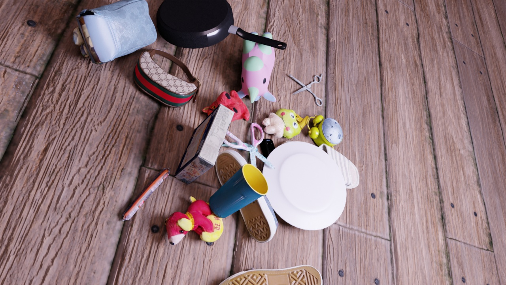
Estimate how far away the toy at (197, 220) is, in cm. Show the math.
Edges: (165, 222), (223, 222)
Actual size across the view ≈ 12.5 cm
Size in the image = 223 − 165 = 58 px
Focal length ≈ 360 px
Distance = focal length × actual size ÷ size in the image = 360 × 12.5 ÷ 58 = 77.6 cm
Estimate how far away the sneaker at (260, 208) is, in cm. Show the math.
Edges: (221, 151), (270, 239)
Actual size across the view ≈ 24.1 cm
Size in the image = √((270 − 221)² + (239 − 151)²) = 101 px
Distance = focal length × actual size ÷ size in the image = 360 × 24.1 ÷ 101 = 85.9 cm
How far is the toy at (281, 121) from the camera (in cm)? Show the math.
Edges: (261, 123), (298, 123)
Actual size across the view ≈ 10.3 cm
Size in the image = 298 − 261 = 37 px
Distance = focal length × actual size ÷ size in the image = 360 × 10.3 ÷ 37 = 100.2 cm
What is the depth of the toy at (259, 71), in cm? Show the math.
Edges: (259, 43), (251, 103)
Actual size across the view ≈ 16.6 cm
Size in the image = √((259 − 251)² + (103 − 43)²) = 61 px
Distance = focal length × actual size ÷ size in the image = 360 × 16.6 ÷ 61 = 98.0 cm
